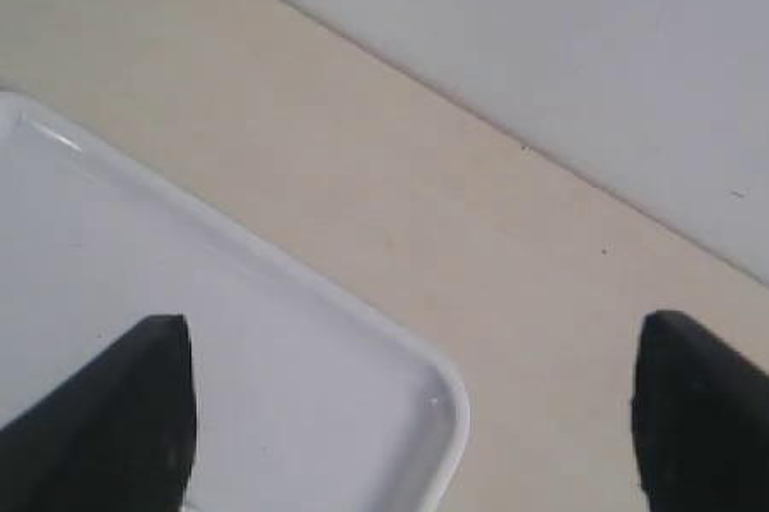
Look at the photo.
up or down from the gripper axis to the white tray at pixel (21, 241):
down
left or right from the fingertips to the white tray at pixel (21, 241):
left
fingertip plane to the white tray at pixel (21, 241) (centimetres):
21.0
